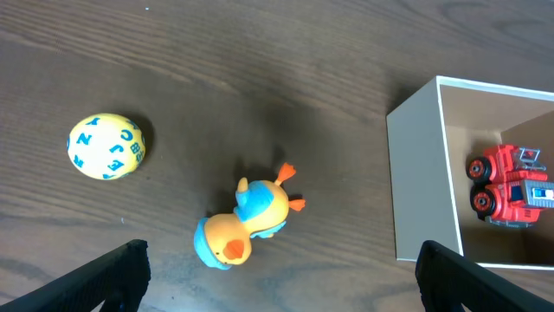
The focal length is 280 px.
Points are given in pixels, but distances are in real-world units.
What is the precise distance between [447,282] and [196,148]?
289 millimetres

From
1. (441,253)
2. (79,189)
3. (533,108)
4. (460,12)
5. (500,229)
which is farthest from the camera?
(460,12)

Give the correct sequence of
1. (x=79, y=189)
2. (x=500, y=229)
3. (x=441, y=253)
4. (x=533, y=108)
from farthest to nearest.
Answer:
(x=500, y=229), (x=533, y=108), (x=79, y=189), (x=441, y=253)

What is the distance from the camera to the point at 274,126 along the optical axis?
0.351 meters

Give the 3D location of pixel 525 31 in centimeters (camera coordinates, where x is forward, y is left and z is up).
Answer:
(48.9, -43.1, 21.9)

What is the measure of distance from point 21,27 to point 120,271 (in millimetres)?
408

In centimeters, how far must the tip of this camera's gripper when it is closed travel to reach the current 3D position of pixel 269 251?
22.3

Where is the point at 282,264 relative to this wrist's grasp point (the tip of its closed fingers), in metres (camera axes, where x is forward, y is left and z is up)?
(0.210, -0.004, -0.084)

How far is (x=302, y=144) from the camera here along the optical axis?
0.351 meters

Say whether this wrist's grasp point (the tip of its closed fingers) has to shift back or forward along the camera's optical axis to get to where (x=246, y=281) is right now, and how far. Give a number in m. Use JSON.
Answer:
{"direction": "forward", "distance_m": 0.199}

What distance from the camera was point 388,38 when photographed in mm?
428

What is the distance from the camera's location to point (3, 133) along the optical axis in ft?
0.963

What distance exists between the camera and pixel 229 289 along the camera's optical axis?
289mm

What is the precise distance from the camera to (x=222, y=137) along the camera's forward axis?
33.5 centimetres

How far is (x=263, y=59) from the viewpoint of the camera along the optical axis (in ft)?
1.238

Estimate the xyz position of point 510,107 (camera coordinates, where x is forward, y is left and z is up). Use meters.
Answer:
(0.335, -0.277, 0.058)

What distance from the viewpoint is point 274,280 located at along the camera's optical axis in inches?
11.78

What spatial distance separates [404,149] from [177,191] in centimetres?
26.3

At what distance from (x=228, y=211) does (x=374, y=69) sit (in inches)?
11.18

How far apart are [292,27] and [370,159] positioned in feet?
0.711

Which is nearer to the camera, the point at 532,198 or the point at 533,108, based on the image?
the point at 532,198

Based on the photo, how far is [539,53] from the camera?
0.480 metres

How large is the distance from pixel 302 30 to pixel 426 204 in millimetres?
283

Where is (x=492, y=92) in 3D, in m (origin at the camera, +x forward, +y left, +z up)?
(0.303, -0.231, 0.070)

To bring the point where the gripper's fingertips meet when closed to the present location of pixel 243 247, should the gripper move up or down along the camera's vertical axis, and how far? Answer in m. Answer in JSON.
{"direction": "down", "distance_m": 0.051}

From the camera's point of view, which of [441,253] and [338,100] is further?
[338,100]
